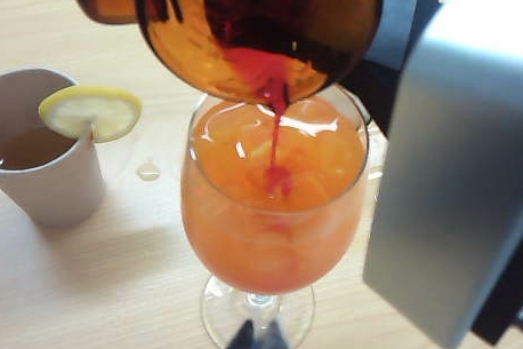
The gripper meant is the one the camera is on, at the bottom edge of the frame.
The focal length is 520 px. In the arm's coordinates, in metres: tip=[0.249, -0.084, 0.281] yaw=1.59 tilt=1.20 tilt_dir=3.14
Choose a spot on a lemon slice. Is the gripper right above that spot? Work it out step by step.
Lemon slice: at (90, 111)
Where the gripper would land: below the picture
Error right in the picture ≈ -0.109 m
Error up in the picture ≈ 0.164 m
Picture right, in the arm's axes = (cos(yaw), sin(yaw)) = (cos(1.59), sin(1.59)) = (-0.019, 1.000)
Picture up, in the arm's axes = (-sin(yaw), cos(yaw)) = (-1.000, -0.019)
Move = error right × picture right + error up × picture up = -0.109 × (-0.019, 1.000) + 0.164 × (-1.000, -0.019) = (-0.162, -0.112) m
Target = tip + move = (0.249, -0.084) + (-0.162, -0.112) = (0.087, -0.196) m
Length of the move = √((-0.162)² + (-0.112)²) = 0.197 m
Lined up (within 0.02 m)? 0.197 ≥ 0.02, so no
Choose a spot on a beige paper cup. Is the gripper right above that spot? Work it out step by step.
Beige paper cup: at (34, 144)
Where the gripper would land: below the picture
Error right in the picture ≈ -0.166 m
Error up in the picture ≈ 0.185 m
Picture right, in the arm's axes = (cos(yaw), sin(yaw)) = (cos(1.59), sin(1.59)) = (-0.019, 1.000)
Picture up, in the arm's axes = (-sin(yaw), cos(yaw)) = (-1.000, -0.019)
Move = error right × picture right + error up × picture up = -0.166 × (-0.019, 1.000) + 0.185 × (-1.000, -0.019) = (-0.182, -0.170) m
Target = tip + move = (0.249, -0.084) + (-0.182, -0.170) = (0.067, -0.254) m
Length of the move = √((-0.182)² + (-0.170)²) = 0.249 m
Lined up (within 0.02 m)? 0.249 ≥ 0.02, so no
